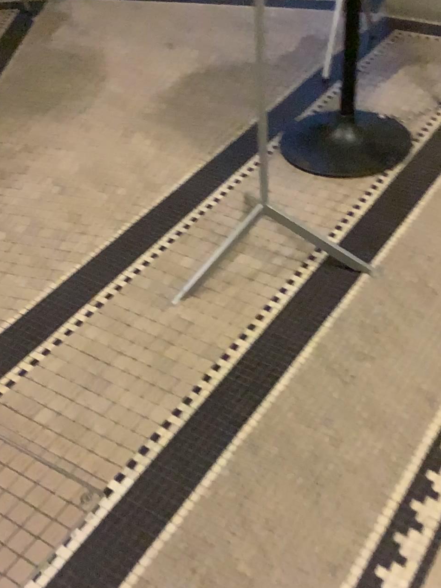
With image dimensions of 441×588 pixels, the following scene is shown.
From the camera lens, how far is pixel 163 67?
10.1 ft

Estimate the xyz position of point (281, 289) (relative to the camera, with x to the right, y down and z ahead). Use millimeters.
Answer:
(160, -11, 1923)

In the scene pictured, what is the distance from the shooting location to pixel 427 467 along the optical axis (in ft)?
4.83

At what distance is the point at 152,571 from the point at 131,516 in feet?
0.43

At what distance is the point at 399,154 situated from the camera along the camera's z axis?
7.87 ft

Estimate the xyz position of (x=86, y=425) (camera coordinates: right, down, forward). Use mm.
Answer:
(-296, 291, 1620)

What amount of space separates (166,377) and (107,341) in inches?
7.9

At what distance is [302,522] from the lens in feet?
4.56

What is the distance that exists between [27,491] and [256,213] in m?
1.05

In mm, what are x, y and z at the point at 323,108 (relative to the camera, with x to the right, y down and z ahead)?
(372, -668, 2680)

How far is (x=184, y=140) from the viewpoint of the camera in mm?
2586

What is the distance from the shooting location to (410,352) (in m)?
1.72

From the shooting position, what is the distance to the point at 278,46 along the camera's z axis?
316cm

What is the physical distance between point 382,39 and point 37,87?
1438mm

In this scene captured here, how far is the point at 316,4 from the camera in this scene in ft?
11.5

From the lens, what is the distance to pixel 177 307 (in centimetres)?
190

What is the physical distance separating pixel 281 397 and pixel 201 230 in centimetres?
69

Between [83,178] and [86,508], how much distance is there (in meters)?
1.28
